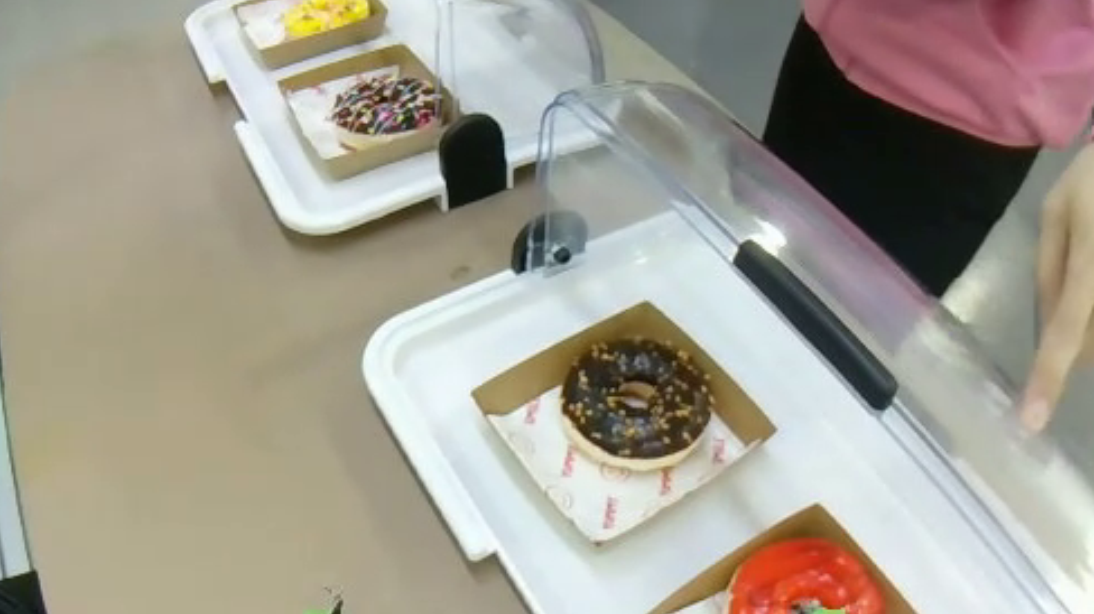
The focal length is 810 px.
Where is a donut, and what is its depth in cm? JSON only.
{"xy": [635, 402], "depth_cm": 50.1}
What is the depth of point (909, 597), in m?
0.452
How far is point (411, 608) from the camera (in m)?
0.445
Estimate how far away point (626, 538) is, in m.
0.469
